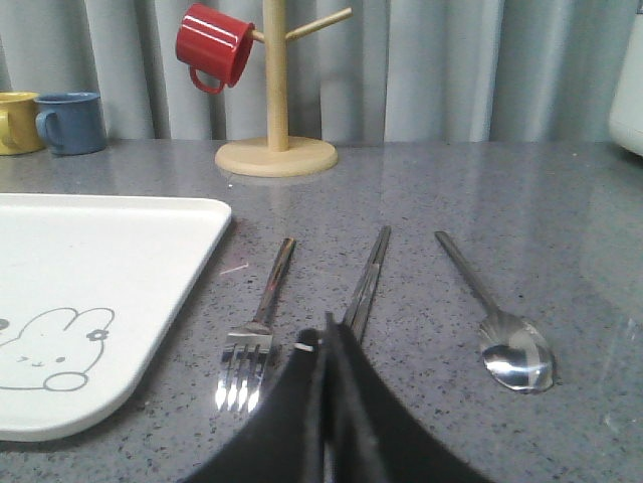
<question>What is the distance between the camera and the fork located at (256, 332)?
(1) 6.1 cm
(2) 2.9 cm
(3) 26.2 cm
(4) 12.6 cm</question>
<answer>(3) 26.2 cm</answer>
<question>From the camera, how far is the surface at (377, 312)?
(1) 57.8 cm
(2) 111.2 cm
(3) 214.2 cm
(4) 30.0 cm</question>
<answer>(4) 30.0 cm</answer>
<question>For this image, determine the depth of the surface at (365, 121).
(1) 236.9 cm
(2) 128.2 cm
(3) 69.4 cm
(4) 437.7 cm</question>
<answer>(3) 69.4 cm</answer>
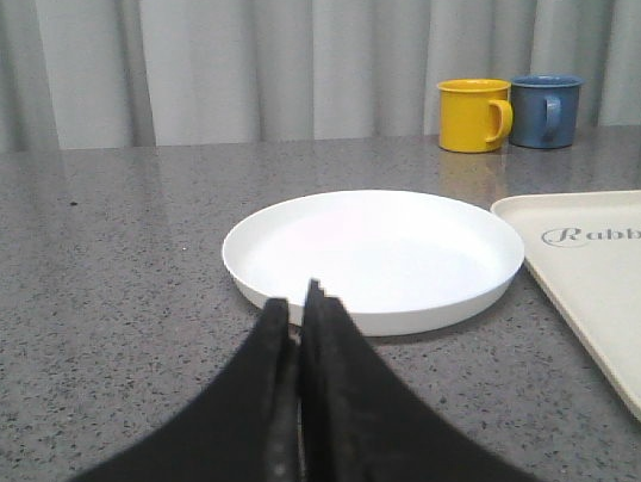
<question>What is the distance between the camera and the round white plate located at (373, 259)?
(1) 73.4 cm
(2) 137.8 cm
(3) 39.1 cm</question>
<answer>(3) 39.1 cm</answer>
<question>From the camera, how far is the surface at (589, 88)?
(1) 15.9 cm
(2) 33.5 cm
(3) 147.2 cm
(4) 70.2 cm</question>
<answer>(4) 70.2 cm</answer>
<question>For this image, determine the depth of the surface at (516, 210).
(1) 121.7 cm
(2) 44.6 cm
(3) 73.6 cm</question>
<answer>(2) 44.6 cm</answer>
